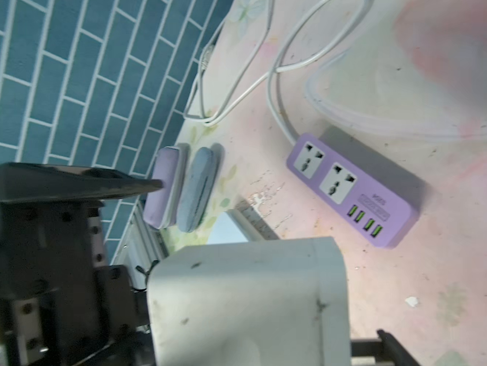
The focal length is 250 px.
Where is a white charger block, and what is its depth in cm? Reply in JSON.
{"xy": [249, 304], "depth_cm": 6.7}
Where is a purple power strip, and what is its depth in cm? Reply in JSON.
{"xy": [376, 211], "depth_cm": 24.2}
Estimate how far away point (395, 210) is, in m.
0.23
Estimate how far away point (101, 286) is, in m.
0.16
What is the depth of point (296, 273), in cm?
6.7
